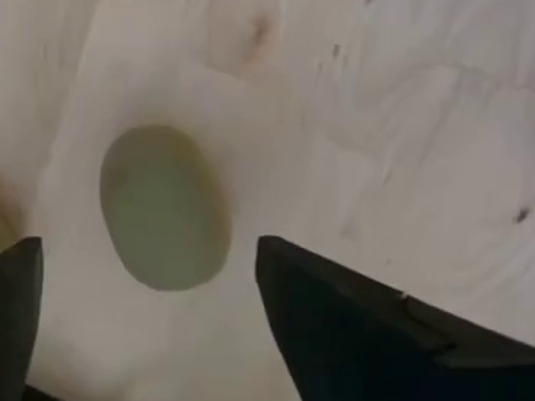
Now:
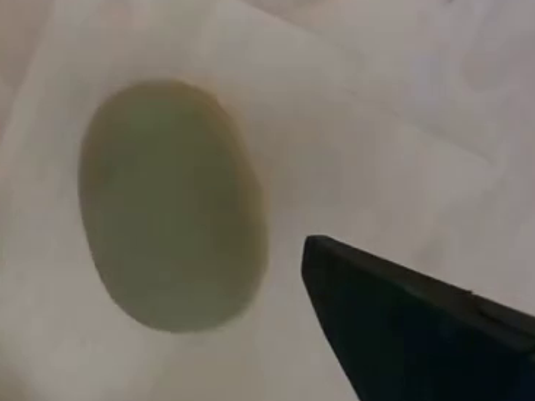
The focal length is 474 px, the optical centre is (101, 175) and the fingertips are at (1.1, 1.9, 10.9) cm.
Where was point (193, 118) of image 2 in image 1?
[175, 150]
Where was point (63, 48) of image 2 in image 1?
[84, 106]
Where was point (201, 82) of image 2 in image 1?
[179, 123]
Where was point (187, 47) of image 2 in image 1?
[168, 99]
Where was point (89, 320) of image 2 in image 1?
[116, 295]
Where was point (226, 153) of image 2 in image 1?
[195, 169]
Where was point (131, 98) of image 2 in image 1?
[134, 138]
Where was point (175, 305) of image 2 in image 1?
[169, 270]
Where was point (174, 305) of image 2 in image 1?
[168, 270]
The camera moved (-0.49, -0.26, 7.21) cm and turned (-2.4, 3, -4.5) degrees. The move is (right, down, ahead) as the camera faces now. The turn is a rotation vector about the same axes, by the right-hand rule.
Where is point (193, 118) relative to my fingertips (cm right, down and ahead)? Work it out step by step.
Same point in image 1: (175, 150)
Lens distortion: small
With the camera's turn undone = (175, 150) rotated by (2.4, -3, 4.5) degrees = (152, 135)
Parallax in x = 152 - 193 = -41 px
Pixels from centre = 152 - 101 = 51 px
Depth = (focal length * move right - pixels from centre * move ahead) / parallax = (474 * (-0.49) - 51 * 7.21) / (-41) = (-232.26 - 367.71) / (-41) = -599.97 / (-41) = 14.6 cm
Right of the camera = (x - centre x) * depth / focal length = (193 - 101) * 14.6 / 474 = 2.8 cm
Down from the camera = (y - centre y) * depth / focal length = (118 - 175) * 14.6 / 474 = -1.8 cm
From the fingertips = (right, down, depth) - fingertips = (2.8, -1.8, 14.6) - (1.1, 1.9, 10.9) = (1.7, -3.7, 3.7) cm
Would the fingertips close on that exact spot? no
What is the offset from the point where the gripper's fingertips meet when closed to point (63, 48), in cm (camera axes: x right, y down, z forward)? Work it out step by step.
Same point in image 1: (84, 106)
Lens distortion: small
With the camera's turn undone = (84, 106) rotated by (2.4, -3, 4.5) degrees = (65, 83)
Parallax in y = 83 - 48 = 35 px
Pixels from centre = 83 - 175 = -92 px
Depth = (focal length * move down - pixels from centre * move ahead) / parallax = (474 * (-0.26) - (-92) * 7.21) / 35 = (-123.24 - (-663.32)) / 35 = 540.08 / 35 = 15.4 cm
Right of the camera = (x - centre x) * depth / focal length = (63 - 101) * 15.4 / 474 = -1.2 cm
Down from the camera = (y - centre y) * depth / focal length = (48 - 175) * 15.4 / 474 = -4.1 cm
From the fingertips = (right, down, depth) - fingertips = (-1.2, -4.1, 15.4) - (1.1, 1.9, 10.9) = (-2.3, -6.0, 4.5) cm
Would the fingertips close on that exact spot? no
